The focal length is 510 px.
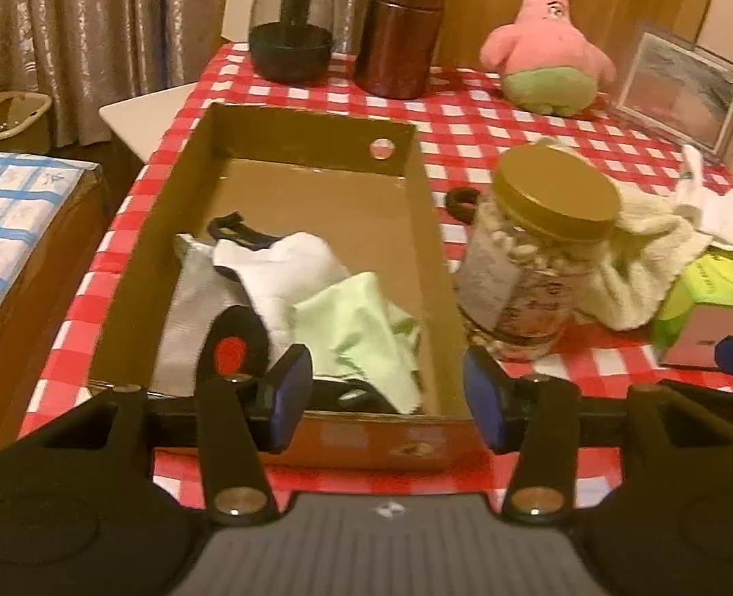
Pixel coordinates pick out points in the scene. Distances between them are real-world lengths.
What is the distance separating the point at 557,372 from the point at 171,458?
28.0 cm

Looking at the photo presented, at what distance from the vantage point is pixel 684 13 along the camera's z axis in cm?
68.5

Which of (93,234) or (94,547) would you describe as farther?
(93,234)

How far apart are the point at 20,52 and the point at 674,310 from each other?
2.181 m

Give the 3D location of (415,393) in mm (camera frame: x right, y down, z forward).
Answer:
(30, 59, 308)

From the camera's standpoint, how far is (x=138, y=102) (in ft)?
4.020

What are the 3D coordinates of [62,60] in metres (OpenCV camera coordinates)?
(-1.178, -0.854, 1.515)

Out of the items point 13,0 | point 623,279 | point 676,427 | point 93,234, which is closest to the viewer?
point 676,427

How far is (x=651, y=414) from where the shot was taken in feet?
0.267

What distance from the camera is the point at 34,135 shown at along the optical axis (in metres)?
1.506

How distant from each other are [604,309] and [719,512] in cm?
39.3

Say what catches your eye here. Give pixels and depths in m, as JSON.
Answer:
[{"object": "brown canister", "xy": [403, 26], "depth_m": 0.606}, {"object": "light green cloth", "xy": [362, 332], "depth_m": 0.322}, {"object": "open cardboard box", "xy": [294, 135], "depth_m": 0.492}, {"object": "grey cloth", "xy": [185, 319], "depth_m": 0.331}, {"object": "green carton", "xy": [715, 298], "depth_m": 0.320}, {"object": "white cloth", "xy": [280, 264], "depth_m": 0.329}]

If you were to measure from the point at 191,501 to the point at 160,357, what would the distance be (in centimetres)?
9.9

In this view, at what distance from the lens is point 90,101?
1.636 metres

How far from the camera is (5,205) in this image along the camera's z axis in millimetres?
796

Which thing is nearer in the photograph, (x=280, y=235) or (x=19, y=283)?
(x=280, y=235)

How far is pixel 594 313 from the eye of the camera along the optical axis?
0.408 m

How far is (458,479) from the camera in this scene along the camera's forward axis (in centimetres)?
30.0
